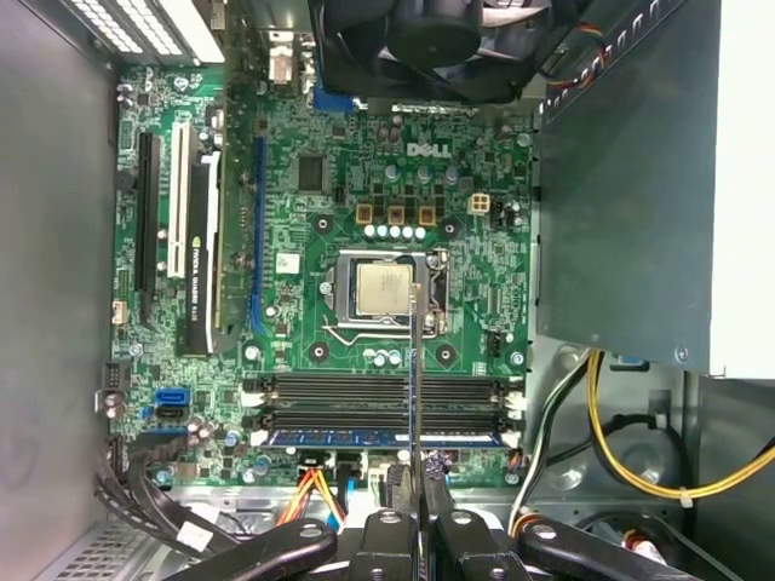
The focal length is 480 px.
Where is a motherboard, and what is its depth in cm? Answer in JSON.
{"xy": [286, 208], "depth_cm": 28.2}
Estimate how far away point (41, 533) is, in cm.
22.4
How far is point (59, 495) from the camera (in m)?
0.237
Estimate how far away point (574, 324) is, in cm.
24.8
